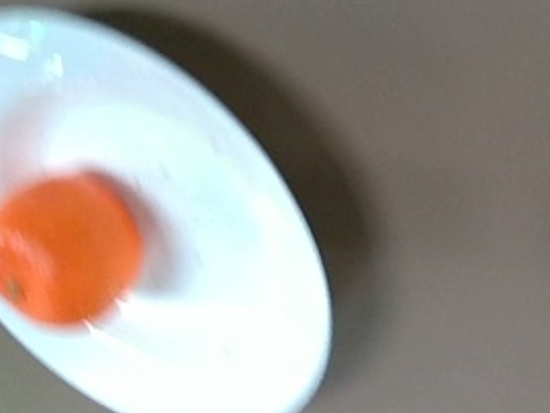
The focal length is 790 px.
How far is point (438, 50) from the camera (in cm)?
29.0
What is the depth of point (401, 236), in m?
0.34
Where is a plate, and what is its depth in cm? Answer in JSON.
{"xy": [219, 328], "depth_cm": 41.2}
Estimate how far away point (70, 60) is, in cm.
33.1
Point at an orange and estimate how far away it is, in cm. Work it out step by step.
Position in the image: (64, 248)
Endpoints: (9, 303), (122, 190)
Apparent span = sqrt((122 - 9)^2 + (303 - 190)^2) = 160 px
Actual span ≈ 7.5 cm
Distance from the camera = focal length * actual span / apparent span = 790 * 7.5 / 160 = 37.0 cm
